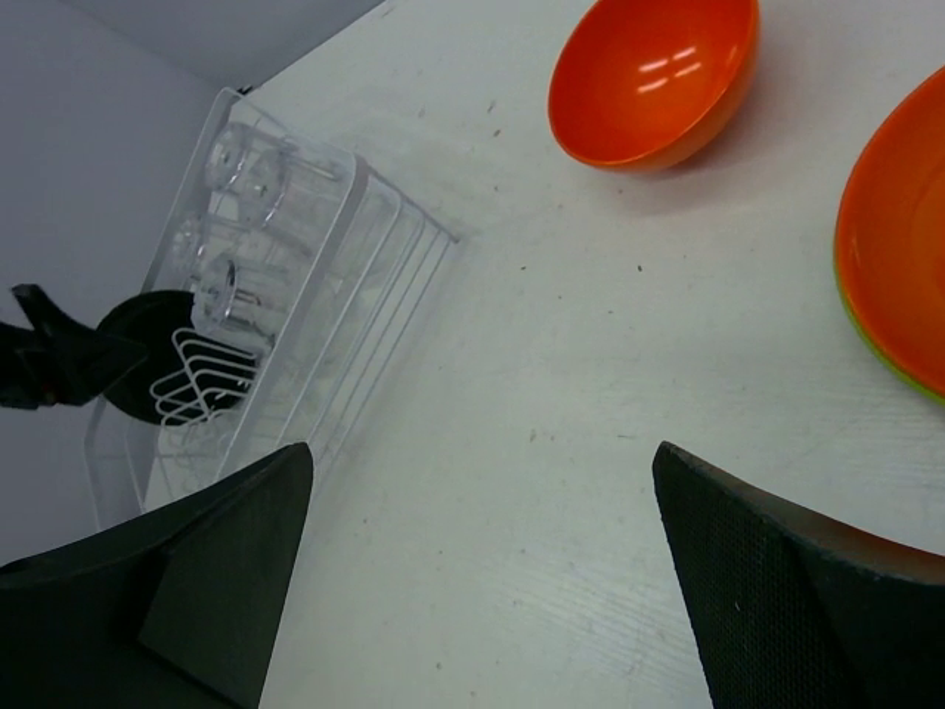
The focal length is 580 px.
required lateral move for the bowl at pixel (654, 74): right
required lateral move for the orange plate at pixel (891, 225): right
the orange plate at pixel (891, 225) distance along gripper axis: 106 mm
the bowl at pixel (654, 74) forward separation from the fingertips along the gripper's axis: 243 mm
